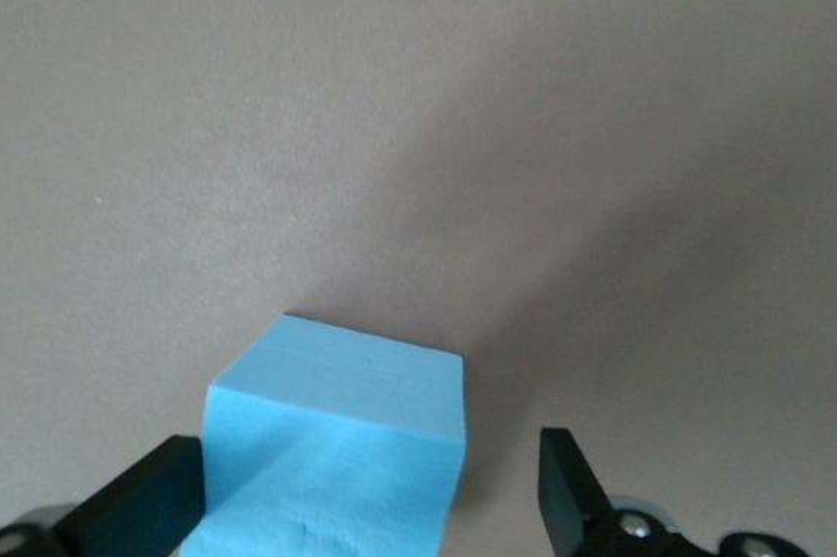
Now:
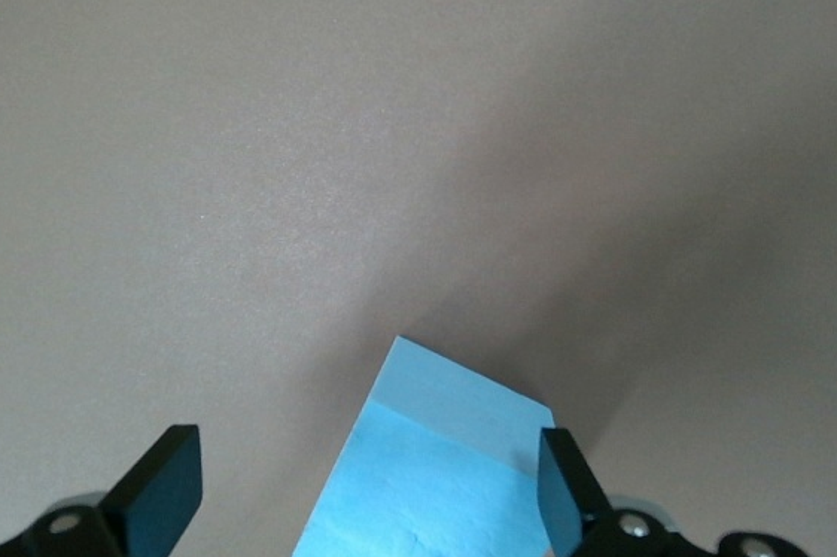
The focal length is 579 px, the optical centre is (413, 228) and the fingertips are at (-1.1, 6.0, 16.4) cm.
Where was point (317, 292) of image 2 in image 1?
[225, 292]
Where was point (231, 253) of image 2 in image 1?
[130, 243]
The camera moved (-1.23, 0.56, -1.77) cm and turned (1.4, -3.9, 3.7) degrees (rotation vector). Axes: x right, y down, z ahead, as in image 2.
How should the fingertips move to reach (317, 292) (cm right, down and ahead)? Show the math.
Same point in image 1: (225, 292)
Lens distortion: small
Without the rotation = (225, 292) rotated by (-1.4, 3.9, -3.7) degrees = (272, 316)
Disparity in x = 272 − 317 = -45 px
Pixels from centre = 272 − 413 = -141 px
Depth = (focal length × move right − pixels from centre × move ahead) / disparity = (579 × (-1.23) − (-141) × (-1.77)) / (-45) = (-712.17 − 249.57) / (-45) = -961.74 / (-45) = 21.4 cm
Right of the camera = (x − centre x) × depth / focal length = (317 − 413) × 21.4 / 579 = -3.5 cm
Down from the camera = (y − centre y) × depth / focal length = (292 − 228) × 21.4 / 579 = 2.4 cm
From the fingertips = (right, down, depth) − fingertips = (-3.5, 2.4, 21.4) − (-1.1, 6.0, 16.4) = (-2.4, -3.6, 5.0) cm
Would the fingertips close on that exact spot? no
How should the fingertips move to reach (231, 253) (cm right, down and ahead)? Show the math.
Same point in image 1: (130, 243)
Lens distortion: small
Without the rotation = (130, 243) rotated by (-1.4, 3.9, -3.7) degrees = (179, 273)
Disparity in x = 179 − 231 = -52 px
Pixels from centre = 179 − 413 = -234 px
Depth = (focal length × move right − pixels from centre × move ahead) / disparity = (579 × (-1.23) − (-234) × (-1.77)) / (-52) = (-712.17 − 414.18) / (-52) = -1126.35 / (-52) = 21.7 cm
Right of the camera = (x − centre x) × depth / focal length = (231 − 413) × 21.7 / 579 = -6.8 cm
Down from the camera = (y − centre y) × depth / focal length = (253 − 228) × 21.7 / 579 = 0.9 cm
From the fingertips = (right, down, depth) − fingertips = (-6.8, 0.9, 21.7) − (-1.1, 6.0, 16.4) = (-5.7, -5.1, 5.3) cm
Would the fingertips close on that exact spot? no
